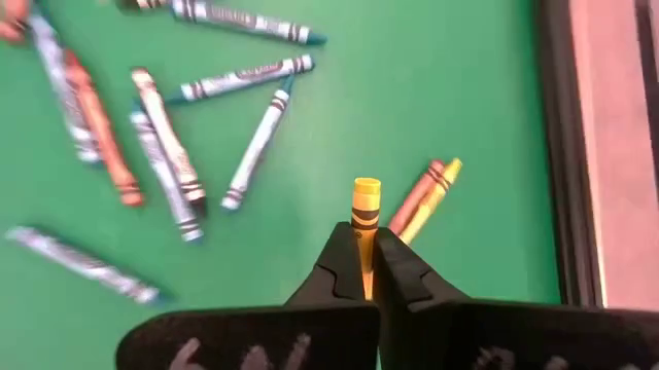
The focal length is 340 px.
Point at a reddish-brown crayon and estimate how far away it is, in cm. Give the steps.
Pixel: (78, 77)
Edges: (67, 52), (135, 206)
Apparent size = sqrt((135 - 67)^2 + (206 - 52)^2) = 168 px
Real size ≈ 9.1 cm
Depth = focal length * real size / apparent size = 340 * 9.1 / 168 = 18.4 cm
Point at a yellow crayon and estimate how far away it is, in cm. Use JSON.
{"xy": [367, 185], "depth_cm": 9.6}
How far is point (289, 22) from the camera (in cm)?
20.0
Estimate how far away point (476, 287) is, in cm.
22.0
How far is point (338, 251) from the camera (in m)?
0.084
